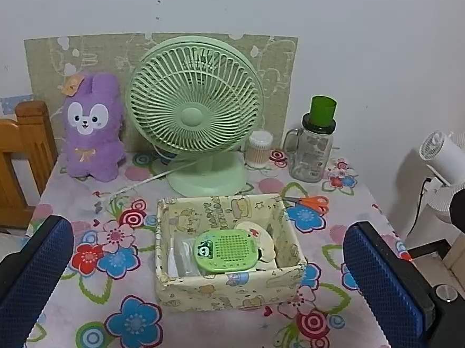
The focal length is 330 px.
Is the green desk fan narrow enough to grasp if the fingers open to 50 cm?
[A] Yes [B] No
Answer: [A]
To reach the green desk fan in this image, which way should the pale yellow patterned box at pixel (189, 214) go vertically?
[A] up [B] down
Answer: [A]
